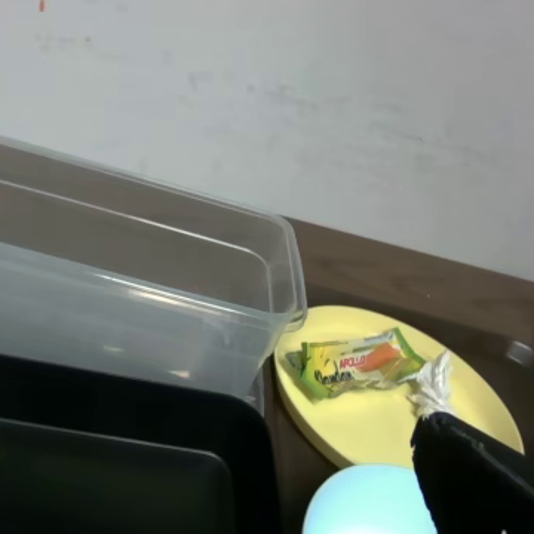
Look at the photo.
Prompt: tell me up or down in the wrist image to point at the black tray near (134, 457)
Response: down

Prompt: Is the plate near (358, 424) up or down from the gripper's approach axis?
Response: down

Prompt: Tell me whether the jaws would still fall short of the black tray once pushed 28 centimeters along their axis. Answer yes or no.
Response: no

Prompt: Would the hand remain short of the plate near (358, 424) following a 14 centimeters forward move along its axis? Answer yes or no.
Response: yes

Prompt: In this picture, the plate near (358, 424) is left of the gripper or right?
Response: right

